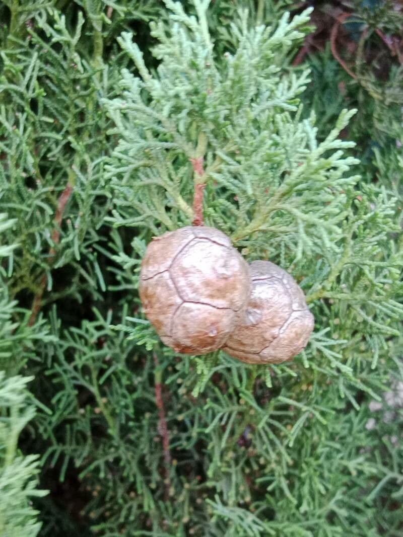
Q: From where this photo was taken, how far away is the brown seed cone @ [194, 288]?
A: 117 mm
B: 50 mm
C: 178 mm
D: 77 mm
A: C: 178 mm
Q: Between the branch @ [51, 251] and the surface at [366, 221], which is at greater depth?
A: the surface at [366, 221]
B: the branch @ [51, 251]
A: B: the branch @ [51, 251]
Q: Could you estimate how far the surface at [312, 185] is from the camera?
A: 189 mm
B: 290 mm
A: A: 189 mm
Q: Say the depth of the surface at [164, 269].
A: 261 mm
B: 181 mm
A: B: 181 mm
